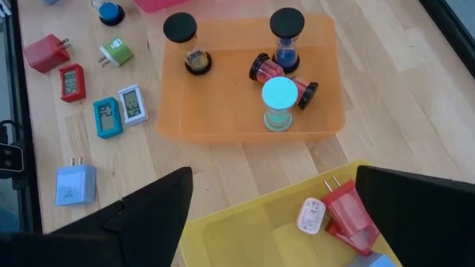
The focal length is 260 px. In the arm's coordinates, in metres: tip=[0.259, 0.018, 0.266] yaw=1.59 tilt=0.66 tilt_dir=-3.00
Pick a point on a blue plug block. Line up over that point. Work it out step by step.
Blue plug block: at (75, 186)
Where the gripper would land: (278, 203)
Gap right in the image ≈ -0.297 m
Gap up in the image ≈ 0.023 m
Image right, in the arm's axes = (cos(yaw), sin(yaw)) = (cos(1.59), sin(1.59)) = (-0.019, 1.000)
Image up, in the arm's axes = (-sin(yaw), cos(yaw)) = (-1.000, -0.019)
Move = gap right × image right + gap up × image up = -0.297 × (-0.019, 1.000) + 0.023 × (-1.000, -0.019) = (-0.017, -0.297) m
Goal = tip + move = (0.259, 0.018) + (-0.017, -0.297) = (0.242, -0.279) m
Distance to move = √((-0.017)² + (-0.297)²) = 0.297 m
Already lined up (within 0.02 m)? 0.297 ≥ 0.02, so no
